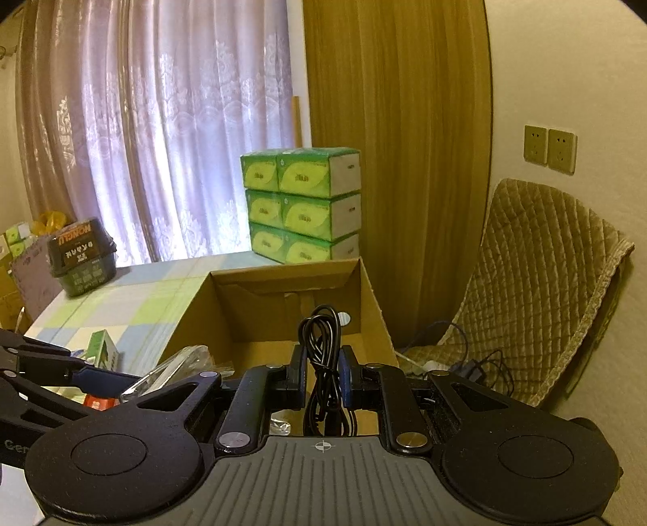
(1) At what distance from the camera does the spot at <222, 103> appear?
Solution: 127.4 centimetres.
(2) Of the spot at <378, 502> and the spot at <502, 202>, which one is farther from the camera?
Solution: The spot at <502, 202>.
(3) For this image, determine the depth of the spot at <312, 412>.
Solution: 11.8 centimetres.
